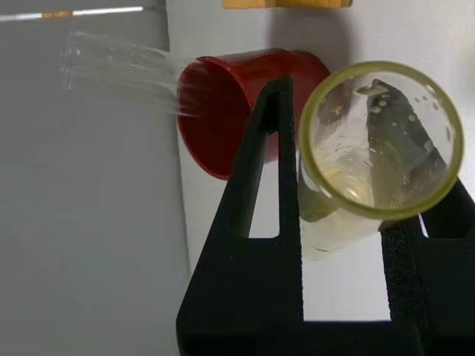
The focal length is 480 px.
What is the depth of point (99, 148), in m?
0.45
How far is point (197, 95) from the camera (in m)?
0.34
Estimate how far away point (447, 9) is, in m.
0.28
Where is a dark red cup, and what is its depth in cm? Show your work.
Position in the image: (221, 111)
Endpoints: (184, 140), (300, 51)
Span in pixels = sqrt((300 - 184)^2 + (140 - 51)^2) = 146 px
Real span ≈ 10.5 cm
Distance from the camera = focal length * real span / span in pixels = 480 * 10.5 / 146 = 34.5 cm
